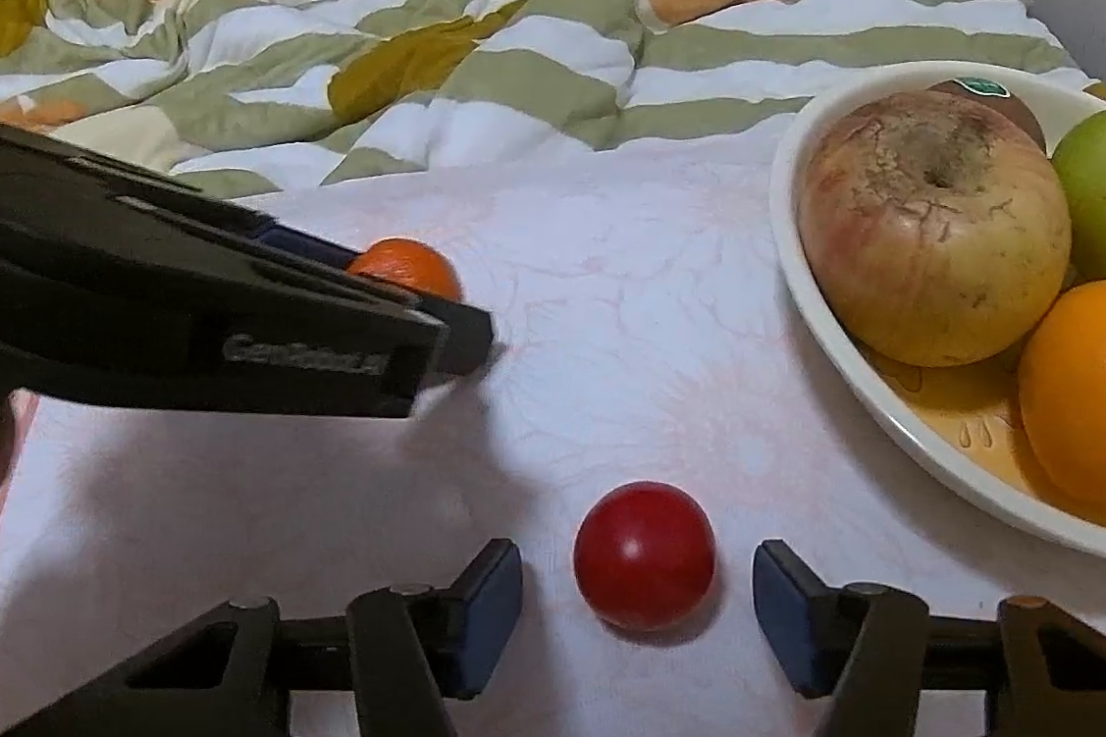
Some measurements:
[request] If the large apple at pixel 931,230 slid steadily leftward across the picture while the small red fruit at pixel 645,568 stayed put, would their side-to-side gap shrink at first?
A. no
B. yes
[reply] B. yes
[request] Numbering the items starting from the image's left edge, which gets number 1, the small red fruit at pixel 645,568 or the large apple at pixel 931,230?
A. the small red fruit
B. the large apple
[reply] A. the small red fruit
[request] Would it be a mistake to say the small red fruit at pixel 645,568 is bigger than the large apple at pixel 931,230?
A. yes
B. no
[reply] A. yes
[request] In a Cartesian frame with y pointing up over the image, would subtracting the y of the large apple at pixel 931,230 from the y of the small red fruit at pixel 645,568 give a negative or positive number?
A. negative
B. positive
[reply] A. negative
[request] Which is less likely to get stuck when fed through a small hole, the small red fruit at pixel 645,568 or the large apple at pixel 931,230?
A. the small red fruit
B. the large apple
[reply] A. the small red fruit
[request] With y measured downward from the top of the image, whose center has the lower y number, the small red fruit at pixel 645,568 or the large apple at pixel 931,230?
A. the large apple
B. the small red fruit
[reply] A. the large apple
